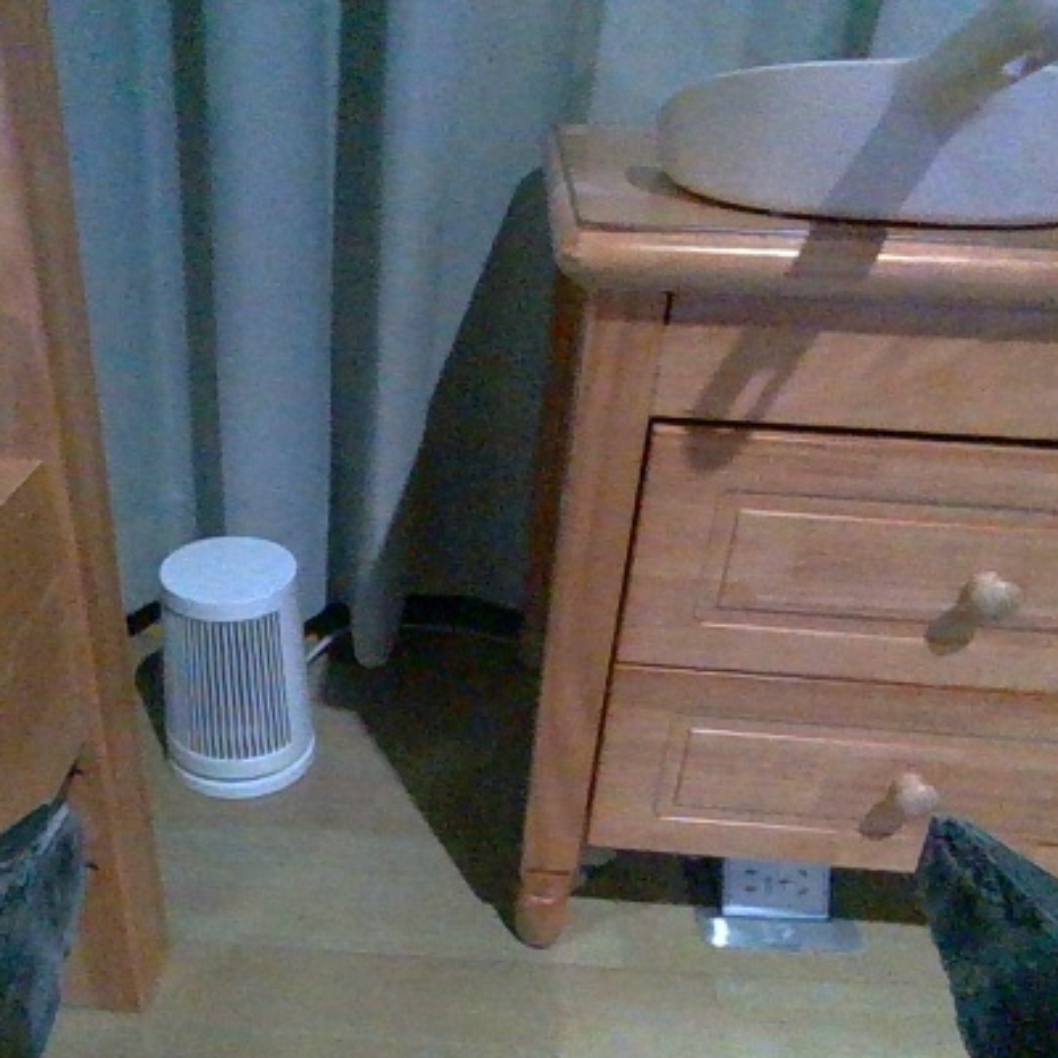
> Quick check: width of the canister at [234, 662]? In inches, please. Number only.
4.5
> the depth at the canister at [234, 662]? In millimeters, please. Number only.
843
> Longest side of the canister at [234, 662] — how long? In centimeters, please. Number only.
22.1
